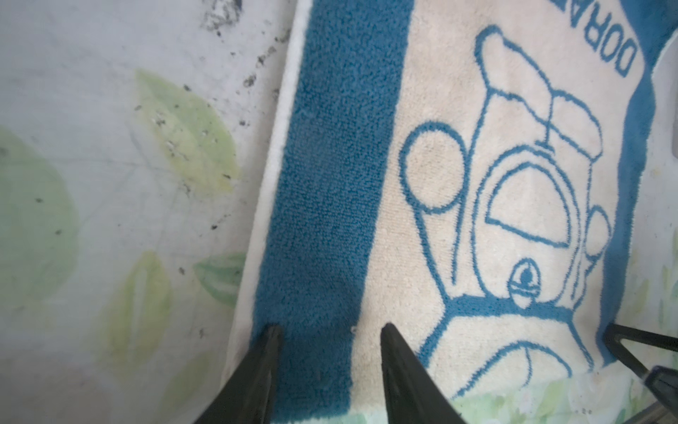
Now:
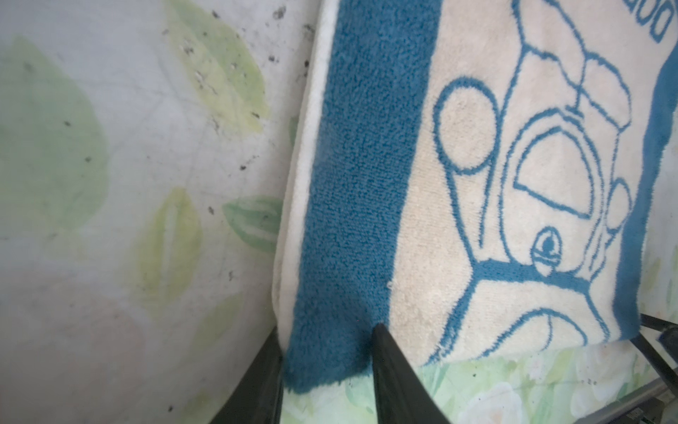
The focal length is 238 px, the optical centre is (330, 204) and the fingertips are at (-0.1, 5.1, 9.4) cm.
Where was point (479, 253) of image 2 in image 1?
[452, 290]
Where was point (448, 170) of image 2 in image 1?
[417, 210]
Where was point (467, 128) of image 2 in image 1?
[434, 169]
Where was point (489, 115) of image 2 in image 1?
[457, 155]
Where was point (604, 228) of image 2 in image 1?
[583, 256]
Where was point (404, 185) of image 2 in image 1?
[372, 228]
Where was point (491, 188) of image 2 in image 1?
[463, 225]
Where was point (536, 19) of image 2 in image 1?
[499, 64]
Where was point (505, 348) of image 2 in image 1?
[482, 386]
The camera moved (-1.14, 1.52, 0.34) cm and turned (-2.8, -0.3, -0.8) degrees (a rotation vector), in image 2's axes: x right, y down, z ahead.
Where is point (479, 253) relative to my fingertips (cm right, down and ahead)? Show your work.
Match in image 1: (452, 290)
Lens distortion: small, but non-square pixels can throw off triangulation
Depth by eye ≈ 12.0 cm
Right of the camera ≈ 7.5 cm
Down from the camera ≈ 2.3 cm
Offset = (right, down, depth) − fingertips = (7.5, 2.3, 12.0) − (-0.1, 5.1, 9.4) = (7.6, -2.8, 2.6) cm
Would closing now pinch that exact spot? no
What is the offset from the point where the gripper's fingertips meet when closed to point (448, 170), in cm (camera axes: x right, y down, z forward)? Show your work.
Match in image 1: (417, 210)
Lens distortion: small, but non-square pixels can throw off triangulation
Depth by eye ≈ 10.7 cm
Right of the camera = (x − centre x) × depth / focal length = (448 − 330) × 10.7 / 238 = 5.3 cm
Down from the camera = (y − centre y) × depth / focal length = (170 − 204) × 10.7 / 238 = -1.5 cm
Offset = (right, down, depth) − fingertips = (5.3, -1.5, 10.7) − (-0.1, 5.1, 9.4) = (5.4, -6.6, 1.3) cm
Would closing now pinch that exact spot? no
